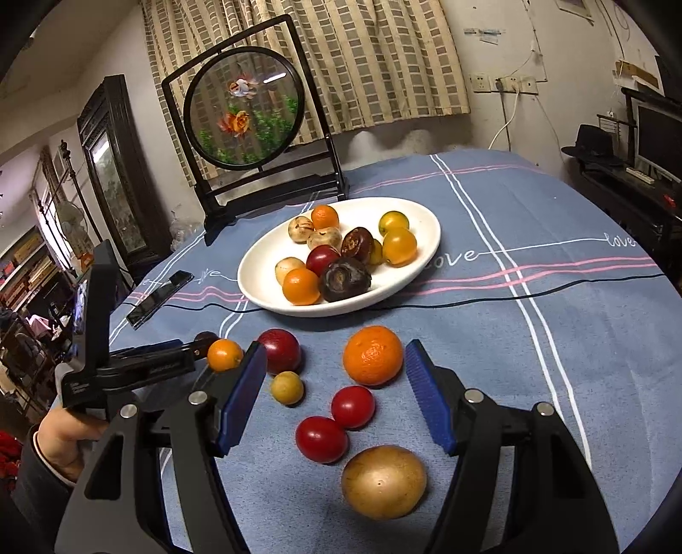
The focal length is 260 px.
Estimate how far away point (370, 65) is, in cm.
76.9
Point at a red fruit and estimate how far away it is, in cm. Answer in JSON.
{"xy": [320, 437], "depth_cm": 13.3}
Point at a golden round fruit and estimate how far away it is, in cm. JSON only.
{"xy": [382, 480], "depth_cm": 9.9}
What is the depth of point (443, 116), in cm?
90.3
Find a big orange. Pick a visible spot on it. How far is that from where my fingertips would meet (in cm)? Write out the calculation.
Where the fingertips would meet: pixel (339, 350), depth ≈ 12.9 cm
Big orange: pixel (373, 354), depth ≈ 16.9 cm
Forward = object depth − fingertip depth = 16.9 − 12.9 = 4.0 cm
Right of the fingertips ≈ 2.3 cm
Down from the fingertips ≈ 1.5 cm
Straight-line distance = √(forward² + right² + down²) = √(4.0² + 2.3² + 1.5²) = 4.9 cm
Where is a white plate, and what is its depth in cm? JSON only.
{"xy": [259, 285], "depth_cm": 31.7}
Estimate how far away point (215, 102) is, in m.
0.45
